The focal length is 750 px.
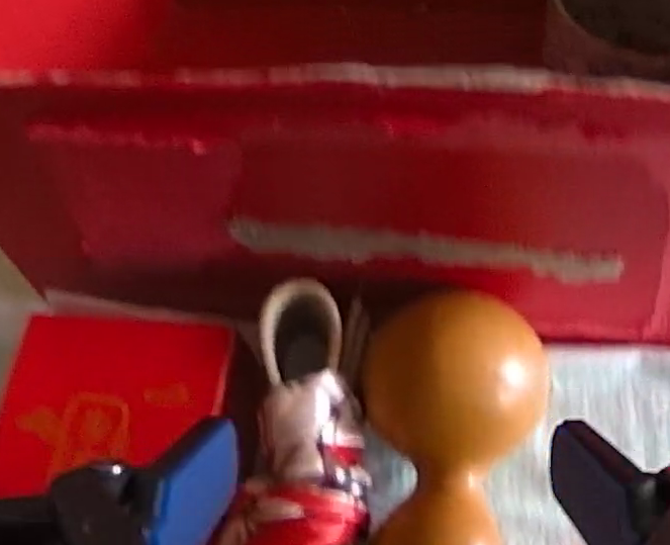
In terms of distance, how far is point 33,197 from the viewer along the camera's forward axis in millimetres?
231

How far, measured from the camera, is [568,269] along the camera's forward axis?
0.713 ft

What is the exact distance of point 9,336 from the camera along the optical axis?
0.312m

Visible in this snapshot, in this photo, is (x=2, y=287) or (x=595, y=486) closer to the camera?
(x=595, y=486)

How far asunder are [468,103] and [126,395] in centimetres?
13.6

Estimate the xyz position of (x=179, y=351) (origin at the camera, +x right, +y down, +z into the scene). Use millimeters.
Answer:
(-49, 25, 232)

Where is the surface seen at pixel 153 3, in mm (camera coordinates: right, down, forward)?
(-96, -138, 364)

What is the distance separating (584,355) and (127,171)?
16.6 cm

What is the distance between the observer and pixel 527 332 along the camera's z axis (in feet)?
0.721

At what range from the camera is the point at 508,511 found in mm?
235

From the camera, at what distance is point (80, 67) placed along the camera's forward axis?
30.8 cm

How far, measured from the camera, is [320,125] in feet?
0.584

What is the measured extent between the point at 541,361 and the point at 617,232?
0.047m

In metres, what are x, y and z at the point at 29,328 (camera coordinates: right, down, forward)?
(-0.106, 0.020, 0.246)

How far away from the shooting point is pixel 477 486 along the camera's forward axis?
0.213 meters

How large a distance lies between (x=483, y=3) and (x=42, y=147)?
23.7 cm

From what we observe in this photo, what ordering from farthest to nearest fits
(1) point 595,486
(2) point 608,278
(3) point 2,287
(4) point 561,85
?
(3) point 2,287 → (2) point 608,278 → (4) point 561,85 → (1) point 595,486

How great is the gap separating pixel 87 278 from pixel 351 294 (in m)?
0.100

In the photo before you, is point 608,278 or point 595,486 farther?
point 608,278

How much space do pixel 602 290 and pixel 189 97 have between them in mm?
137

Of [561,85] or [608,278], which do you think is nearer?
[561,85]

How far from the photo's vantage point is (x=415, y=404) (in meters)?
0.213

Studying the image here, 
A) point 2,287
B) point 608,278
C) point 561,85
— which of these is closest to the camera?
point 561,85
